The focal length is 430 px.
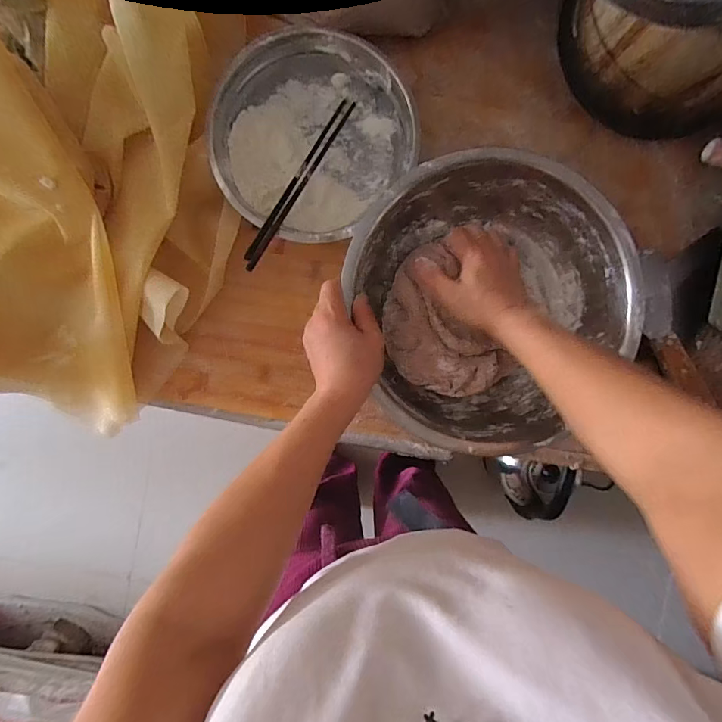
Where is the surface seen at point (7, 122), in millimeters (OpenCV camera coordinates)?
(-316, -213, 386)

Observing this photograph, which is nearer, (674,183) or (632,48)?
(632,48)

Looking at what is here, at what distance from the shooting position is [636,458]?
28.9 centimetres

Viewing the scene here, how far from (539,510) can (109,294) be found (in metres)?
1.05

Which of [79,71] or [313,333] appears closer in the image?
[313,333]

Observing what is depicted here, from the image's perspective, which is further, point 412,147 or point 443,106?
point 443,106

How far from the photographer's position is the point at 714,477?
0.801 feet

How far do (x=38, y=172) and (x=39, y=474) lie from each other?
1.21 metres

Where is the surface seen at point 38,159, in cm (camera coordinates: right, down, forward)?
(-29.8, -18.7, 40.0)

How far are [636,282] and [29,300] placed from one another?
2.061 ft

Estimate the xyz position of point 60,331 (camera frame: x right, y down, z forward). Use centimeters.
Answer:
(-33.2, -3.3, 47.6)

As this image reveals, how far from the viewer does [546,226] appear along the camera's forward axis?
1.612ft

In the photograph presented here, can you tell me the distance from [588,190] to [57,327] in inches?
22.69

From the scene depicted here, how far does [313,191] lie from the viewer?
1.675 feet

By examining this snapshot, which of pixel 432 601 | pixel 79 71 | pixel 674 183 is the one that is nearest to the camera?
pixel 432 601

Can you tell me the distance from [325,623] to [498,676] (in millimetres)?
89

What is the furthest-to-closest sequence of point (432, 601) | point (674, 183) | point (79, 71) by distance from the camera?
point (674, 183), point (79, 71), point (432, 601)

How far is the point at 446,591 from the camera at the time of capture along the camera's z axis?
0.24 metres

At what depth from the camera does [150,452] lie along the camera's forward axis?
4.228ft

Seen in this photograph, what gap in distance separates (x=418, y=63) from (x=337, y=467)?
92.4cm

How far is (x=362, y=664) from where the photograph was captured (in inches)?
8.18

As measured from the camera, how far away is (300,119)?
0.51 metres

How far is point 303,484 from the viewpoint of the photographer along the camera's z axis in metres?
0.35
